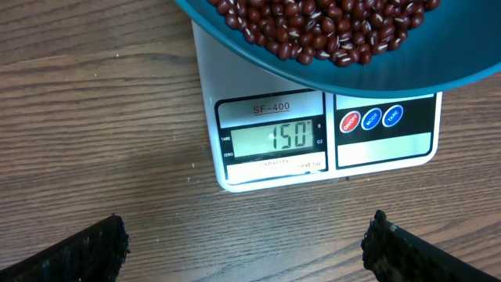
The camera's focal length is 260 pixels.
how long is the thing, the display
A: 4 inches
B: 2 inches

B: 2 inches

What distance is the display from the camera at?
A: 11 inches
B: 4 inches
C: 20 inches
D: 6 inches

D: 6 inches

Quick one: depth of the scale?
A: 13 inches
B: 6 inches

B: 6 inches

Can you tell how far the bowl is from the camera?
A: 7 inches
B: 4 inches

B: 4 inches

